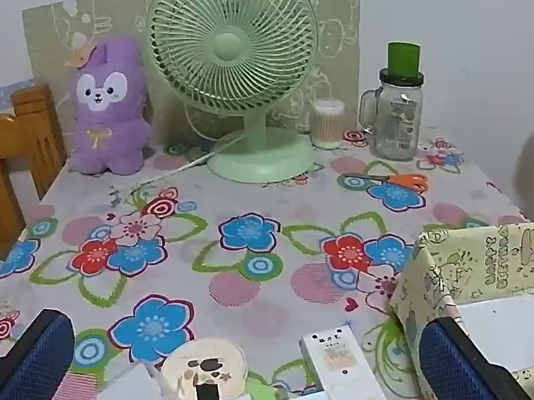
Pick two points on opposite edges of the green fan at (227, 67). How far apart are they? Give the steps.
True span: about 19.9 cm
Endpoints: (154, 65), (307, 70)
Span in the image = sqrt((307 - 154)^2 + (70 - 65)^2) = 153 px
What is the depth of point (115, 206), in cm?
58.3
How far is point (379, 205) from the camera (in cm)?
54.5
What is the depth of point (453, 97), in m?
0.762
